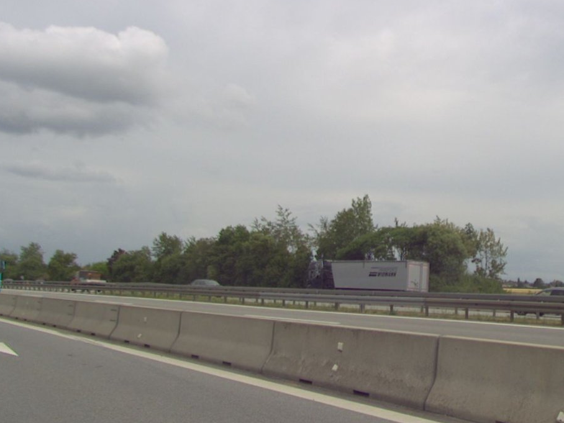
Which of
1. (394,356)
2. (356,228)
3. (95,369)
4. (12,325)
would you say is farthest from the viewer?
(356,228)

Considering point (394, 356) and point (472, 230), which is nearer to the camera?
point (394, 356)

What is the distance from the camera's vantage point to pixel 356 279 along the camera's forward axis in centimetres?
5227

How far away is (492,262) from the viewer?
67917 mm

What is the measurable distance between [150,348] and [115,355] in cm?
76

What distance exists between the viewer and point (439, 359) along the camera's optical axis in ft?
21.9

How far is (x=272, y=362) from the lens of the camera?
31.0ft

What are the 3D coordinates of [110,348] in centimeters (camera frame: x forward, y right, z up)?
(1392, -363, -287)

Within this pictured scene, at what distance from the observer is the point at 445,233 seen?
2479 inches

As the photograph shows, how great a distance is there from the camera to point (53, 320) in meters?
19.7

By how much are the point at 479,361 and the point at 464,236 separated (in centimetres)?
6274

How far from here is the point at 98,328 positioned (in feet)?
53.4

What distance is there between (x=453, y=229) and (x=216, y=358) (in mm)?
57310

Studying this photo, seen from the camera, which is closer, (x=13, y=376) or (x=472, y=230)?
(x=13, y=376)

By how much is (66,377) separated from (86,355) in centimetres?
314

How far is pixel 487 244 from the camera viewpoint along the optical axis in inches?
2495

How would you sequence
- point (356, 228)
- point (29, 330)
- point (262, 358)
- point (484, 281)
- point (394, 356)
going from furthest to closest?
point (356, 228), point (484, 281), point (29, 330), point (262, 358), point (394, 356)

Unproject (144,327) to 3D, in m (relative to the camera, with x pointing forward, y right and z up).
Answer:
(14.06, -2.95, -2.47)

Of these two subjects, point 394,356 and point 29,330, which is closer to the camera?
point 394,356

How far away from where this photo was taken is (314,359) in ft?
28.5

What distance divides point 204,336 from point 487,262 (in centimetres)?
5774

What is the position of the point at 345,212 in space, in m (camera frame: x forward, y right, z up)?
(76.72, 7.92, -0.11)

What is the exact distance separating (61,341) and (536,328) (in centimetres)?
1314
